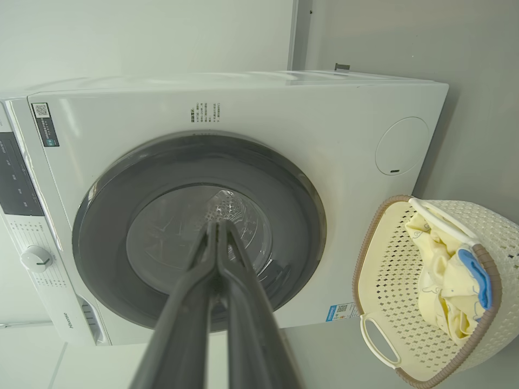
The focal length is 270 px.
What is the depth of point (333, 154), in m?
0.477
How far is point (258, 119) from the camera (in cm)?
43.2
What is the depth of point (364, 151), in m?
0.482
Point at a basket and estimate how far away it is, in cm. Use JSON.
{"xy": [516, 258], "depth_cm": 31.1}
